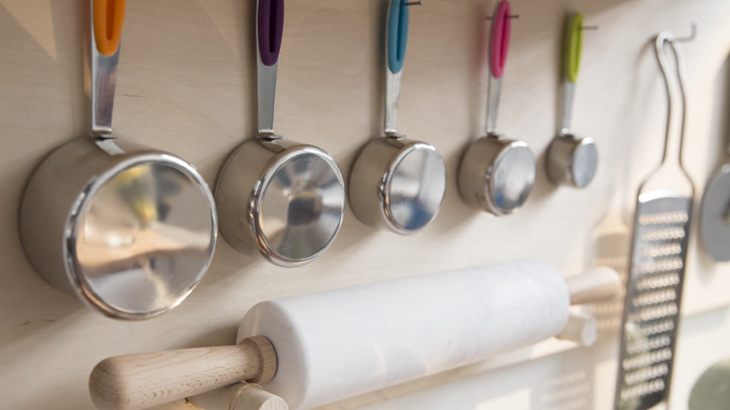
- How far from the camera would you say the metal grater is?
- The metal grater is at a depth of 82.2 centimetres.
